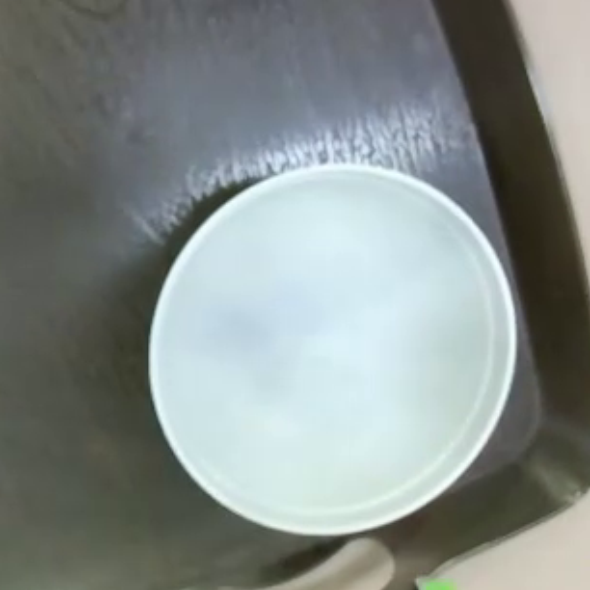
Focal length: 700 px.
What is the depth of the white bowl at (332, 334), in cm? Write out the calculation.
Actual size: about 11.3 cm
Edge pixels: (332, 166), (332, 533)
Apparent size = 533 - 166 = 367 px
Distance = focal length * actual size / apparent size = 700 * 11.3 / 367 = 21.6 cm
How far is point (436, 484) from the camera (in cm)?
22.1
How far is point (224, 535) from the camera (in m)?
0.267
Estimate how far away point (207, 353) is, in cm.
21.4
